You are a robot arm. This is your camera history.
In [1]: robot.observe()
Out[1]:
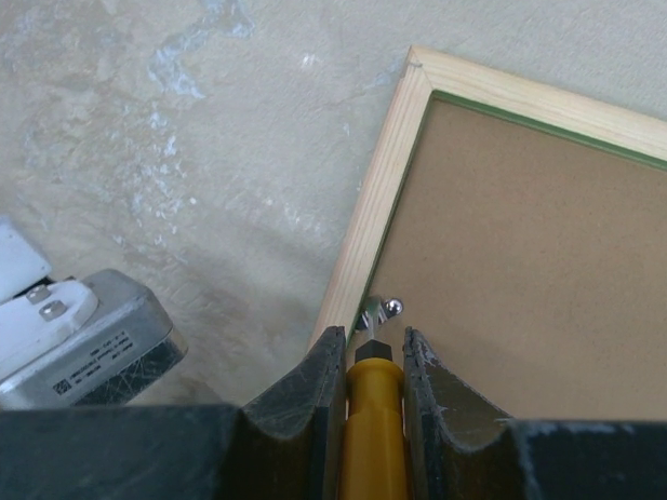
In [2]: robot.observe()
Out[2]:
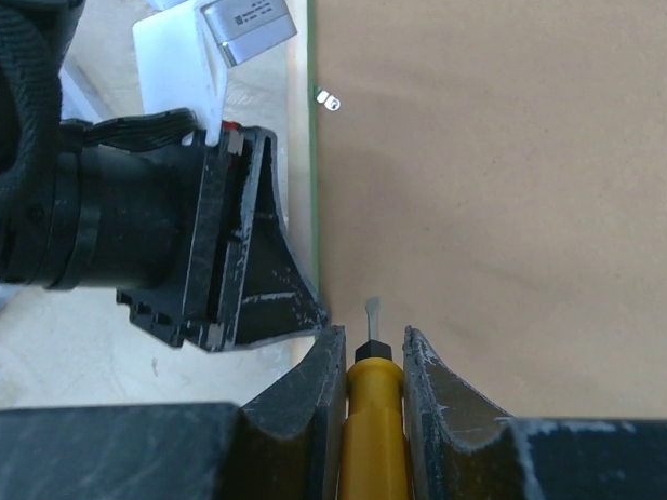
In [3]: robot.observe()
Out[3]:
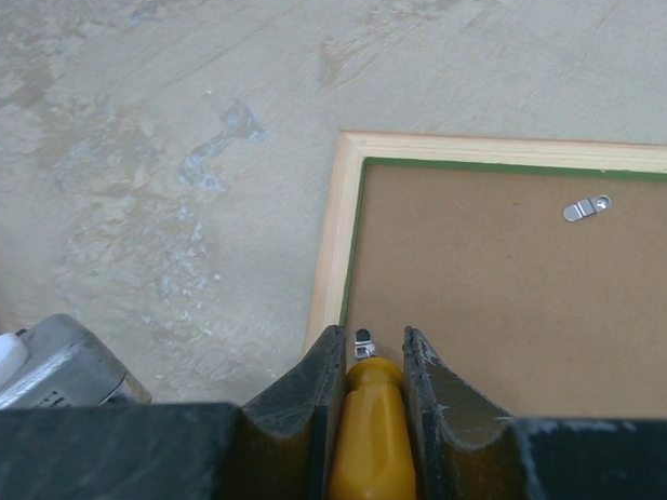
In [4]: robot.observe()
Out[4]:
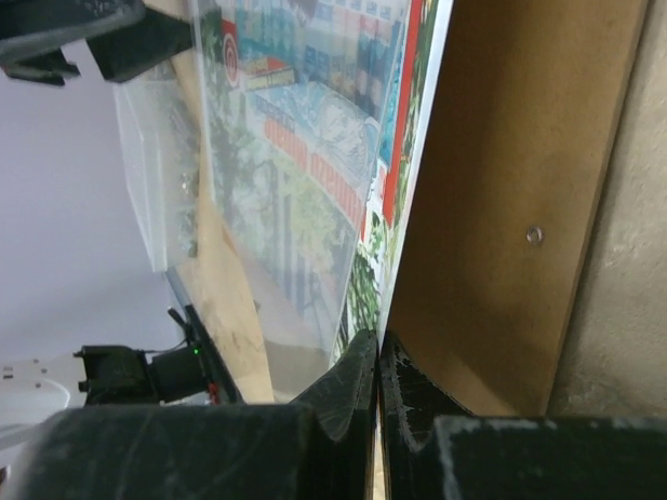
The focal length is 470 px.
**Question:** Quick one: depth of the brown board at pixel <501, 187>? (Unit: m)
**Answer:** about 0.116 m

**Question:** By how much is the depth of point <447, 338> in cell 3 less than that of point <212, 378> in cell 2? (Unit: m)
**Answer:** 0.102 m

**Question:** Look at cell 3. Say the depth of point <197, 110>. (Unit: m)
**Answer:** about 0.283 m

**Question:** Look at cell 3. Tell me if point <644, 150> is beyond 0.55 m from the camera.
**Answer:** no

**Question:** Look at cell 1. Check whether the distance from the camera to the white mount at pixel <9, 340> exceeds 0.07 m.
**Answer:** yes

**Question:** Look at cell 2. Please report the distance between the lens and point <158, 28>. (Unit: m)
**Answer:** about 0.201 m

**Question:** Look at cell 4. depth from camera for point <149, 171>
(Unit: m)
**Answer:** about 0.413 m

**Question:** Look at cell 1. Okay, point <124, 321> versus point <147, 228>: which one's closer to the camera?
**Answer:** point <124, 321>

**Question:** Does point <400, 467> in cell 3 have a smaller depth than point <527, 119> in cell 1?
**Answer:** yes

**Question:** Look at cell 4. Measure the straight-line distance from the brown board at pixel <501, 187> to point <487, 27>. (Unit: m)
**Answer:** about 0.039 m

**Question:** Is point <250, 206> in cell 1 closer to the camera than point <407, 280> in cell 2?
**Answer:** yes

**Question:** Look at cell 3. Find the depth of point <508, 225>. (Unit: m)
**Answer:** about 0.225 m

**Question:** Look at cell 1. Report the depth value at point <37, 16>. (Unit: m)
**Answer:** about 0.242 m

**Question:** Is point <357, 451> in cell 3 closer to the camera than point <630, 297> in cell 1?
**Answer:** yes

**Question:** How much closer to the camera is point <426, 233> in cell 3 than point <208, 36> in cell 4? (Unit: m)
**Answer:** 0.082 m

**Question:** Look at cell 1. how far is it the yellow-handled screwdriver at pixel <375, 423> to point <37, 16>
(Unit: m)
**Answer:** about 0.255 m

